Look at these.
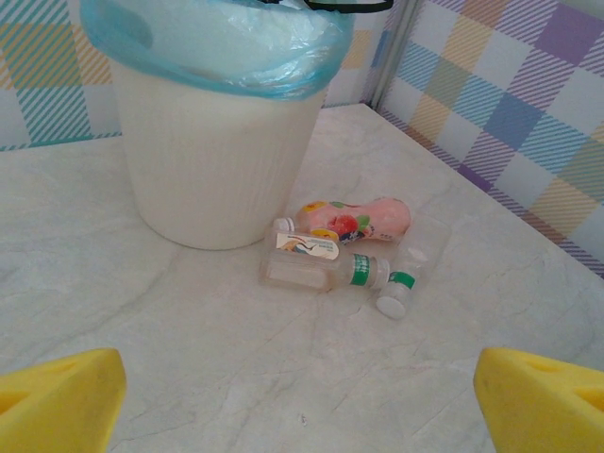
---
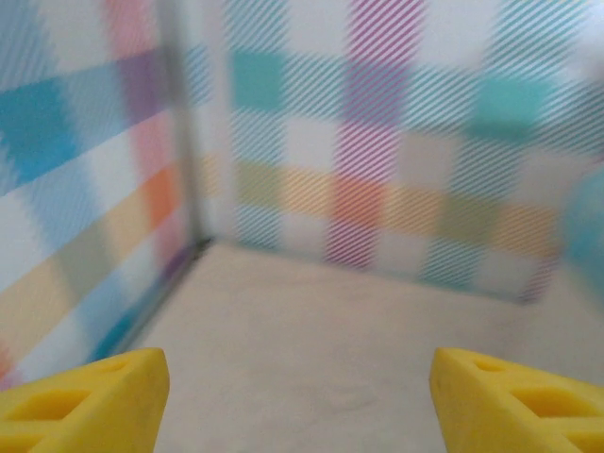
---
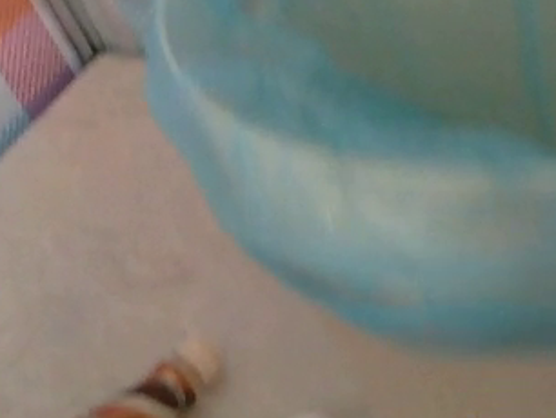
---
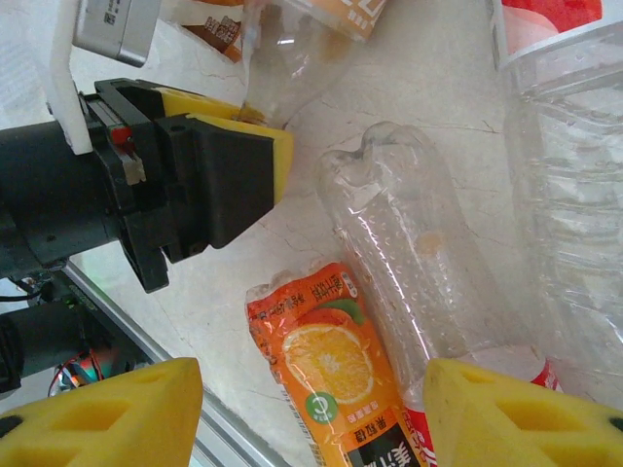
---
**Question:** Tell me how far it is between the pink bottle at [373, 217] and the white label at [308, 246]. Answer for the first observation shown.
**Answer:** That's roughly 125 mm.

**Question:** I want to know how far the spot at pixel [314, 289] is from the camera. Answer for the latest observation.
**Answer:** Close to 186 mm.

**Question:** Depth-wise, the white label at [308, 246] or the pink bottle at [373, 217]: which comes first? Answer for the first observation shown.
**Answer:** Pretty sure it's the white label.

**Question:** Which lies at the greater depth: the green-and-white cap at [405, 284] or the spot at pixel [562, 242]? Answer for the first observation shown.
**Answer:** The spot at pixel [562, 242] lies farther out.

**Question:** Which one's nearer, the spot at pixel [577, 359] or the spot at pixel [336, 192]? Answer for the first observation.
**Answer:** The spot at pixel [577, 359], I think.

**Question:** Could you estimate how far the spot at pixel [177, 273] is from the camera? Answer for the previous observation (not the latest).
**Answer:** Roughly 580 mm.

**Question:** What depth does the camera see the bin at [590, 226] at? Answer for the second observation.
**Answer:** Close to 282 mm.

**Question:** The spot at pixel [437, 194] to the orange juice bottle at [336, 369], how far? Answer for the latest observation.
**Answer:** About 93 mm, straight-line.

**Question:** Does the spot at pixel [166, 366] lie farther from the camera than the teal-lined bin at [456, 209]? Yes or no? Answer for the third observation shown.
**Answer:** yes

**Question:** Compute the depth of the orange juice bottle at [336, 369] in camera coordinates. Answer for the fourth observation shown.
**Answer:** 180 mm, roughly.

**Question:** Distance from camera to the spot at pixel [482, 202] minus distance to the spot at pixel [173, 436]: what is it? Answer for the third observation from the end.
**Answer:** The spot at pixel [482, 202] is 152 mm farther back.

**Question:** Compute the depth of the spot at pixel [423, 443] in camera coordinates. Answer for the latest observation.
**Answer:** Depth: 164 mm.

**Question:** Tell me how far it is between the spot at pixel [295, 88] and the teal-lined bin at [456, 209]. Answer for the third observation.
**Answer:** 80 mm

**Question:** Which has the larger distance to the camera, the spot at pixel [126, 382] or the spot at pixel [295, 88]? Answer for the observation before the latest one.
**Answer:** Probably the spot at pixel [126, 382].

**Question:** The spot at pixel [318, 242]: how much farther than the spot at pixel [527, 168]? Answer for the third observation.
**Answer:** That's about 39 mm.

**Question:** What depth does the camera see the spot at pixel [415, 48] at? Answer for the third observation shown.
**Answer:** Approximately 371 mm.

